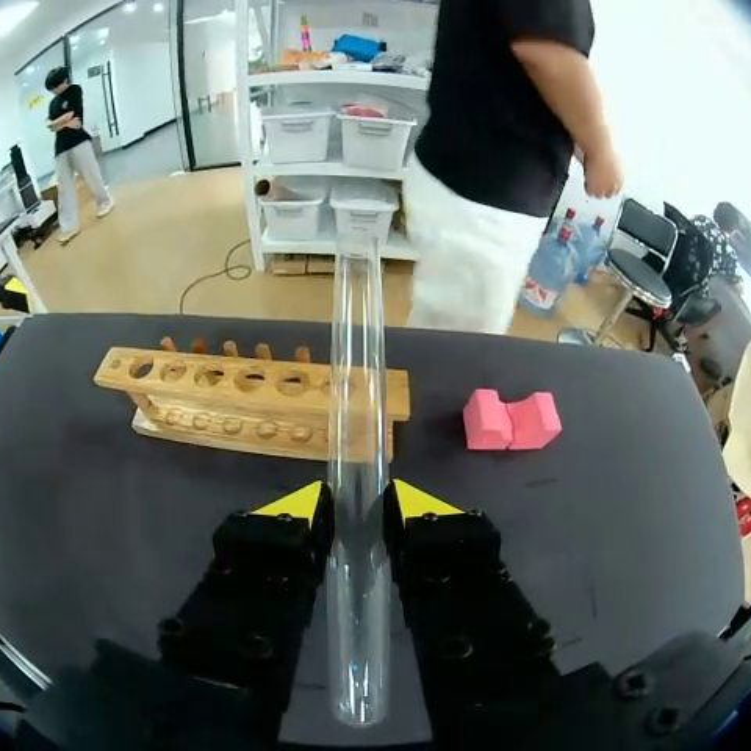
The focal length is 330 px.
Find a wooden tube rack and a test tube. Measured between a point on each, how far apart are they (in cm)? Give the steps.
Wooden tube rack: at (233, 402), depth ≈ 20.2 cm
Test tube: at (359, 582), depth ≈ 9.1 cm
Offset across the image ≈ 9.6 cm
Depth offset = 20.2 - 9.1 = 11.1 cm
Total distance = sqrt(offset across the image^2 + depth offset^2) = sqrt(9.6^2 + 11.1^2) = 14.7 cm
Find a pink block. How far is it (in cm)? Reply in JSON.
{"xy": [487, 418], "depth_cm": 26.1}
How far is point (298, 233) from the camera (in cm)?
147.2
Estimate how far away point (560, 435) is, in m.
0.298
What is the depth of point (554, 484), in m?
0.264
